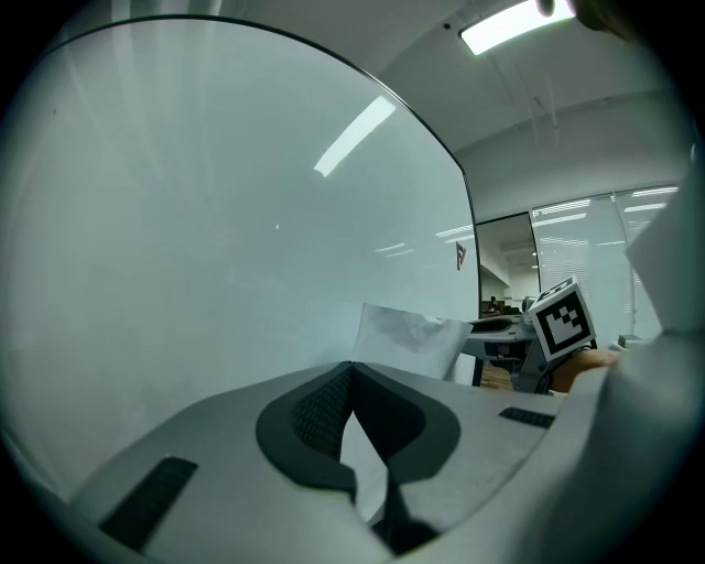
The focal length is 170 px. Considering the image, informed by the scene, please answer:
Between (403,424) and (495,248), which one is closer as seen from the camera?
(403,424)

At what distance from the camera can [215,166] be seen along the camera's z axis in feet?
0.264

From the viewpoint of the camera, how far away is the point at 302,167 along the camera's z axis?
11.8cm

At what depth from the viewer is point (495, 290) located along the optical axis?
2299 mm

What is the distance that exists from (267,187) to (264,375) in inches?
5.17

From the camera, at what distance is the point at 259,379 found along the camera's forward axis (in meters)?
0.094

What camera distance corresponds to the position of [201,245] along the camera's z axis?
0.259 feet

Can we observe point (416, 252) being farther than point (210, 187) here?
Yes

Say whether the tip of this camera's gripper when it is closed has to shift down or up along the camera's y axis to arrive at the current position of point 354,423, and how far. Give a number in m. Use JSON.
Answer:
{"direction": "down", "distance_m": 0.086}

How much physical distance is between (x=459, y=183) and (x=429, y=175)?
0.211 meters

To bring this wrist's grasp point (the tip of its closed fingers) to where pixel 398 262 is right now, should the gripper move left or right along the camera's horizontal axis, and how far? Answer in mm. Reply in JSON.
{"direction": "right", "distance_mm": 43}

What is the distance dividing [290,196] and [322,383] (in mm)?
126

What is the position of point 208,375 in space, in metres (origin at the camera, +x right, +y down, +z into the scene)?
(-0.089, 0.058, 0.076)

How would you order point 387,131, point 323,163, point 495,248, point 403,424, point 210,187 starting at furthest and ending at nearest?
point 495,248, point 387,131, point 323,163, point 210,187, point 403,424

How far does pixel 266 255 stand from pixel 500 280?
3278 mm

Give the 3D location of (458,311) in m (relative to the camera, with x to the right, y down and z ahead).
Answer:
(0.201, 0.055, 0.281)

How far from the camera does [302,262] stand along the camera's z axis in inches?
4.61

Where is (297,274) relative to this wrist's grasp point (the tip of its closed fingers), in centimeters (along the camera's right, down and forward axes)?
(-4.7, -5.9, 0.5)

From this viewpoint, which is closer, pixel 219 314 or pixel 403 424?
pixel 403 424

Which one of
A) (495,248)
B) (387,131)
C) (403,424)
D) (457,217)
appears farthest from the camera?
(495,248)

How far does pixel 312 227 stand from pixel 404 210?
0.421ft

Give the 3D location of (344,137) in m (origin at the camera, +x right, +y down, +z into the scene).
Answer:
(-0.008, -0.156, 0.145)

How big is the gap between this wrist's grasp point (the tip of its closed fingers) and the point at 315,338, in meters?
0.038

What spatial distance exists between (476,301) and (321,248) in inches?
16.23

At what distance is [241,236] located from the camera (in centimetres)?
9.4

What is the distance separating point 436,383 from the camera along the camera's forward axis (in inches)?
2.76

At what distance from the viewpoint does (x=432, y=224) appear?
9.22 inches
